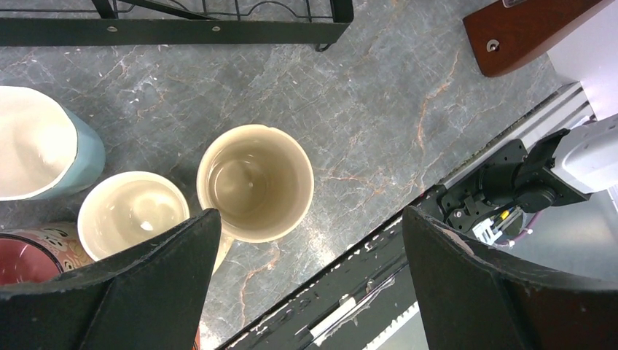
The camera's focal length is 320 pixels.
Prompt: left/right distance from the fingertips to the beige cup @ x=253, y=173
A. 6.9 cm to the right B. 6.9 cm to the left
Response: B.

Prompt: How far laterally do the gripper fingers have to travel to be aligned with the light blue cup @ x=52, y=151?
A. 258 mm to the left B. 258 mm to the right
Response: A.

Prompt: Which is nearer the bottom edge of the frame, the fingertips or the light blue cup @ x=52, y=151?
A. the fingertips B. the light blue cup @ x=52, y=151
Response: A.

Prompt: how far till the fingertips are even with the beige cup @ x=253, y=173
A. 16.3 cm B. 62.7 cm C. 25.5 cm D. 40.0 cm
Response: A.

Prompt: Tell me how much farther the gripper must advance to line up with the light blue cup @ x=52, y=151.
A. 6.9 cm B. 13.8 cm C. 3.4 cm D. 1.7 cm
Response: B.

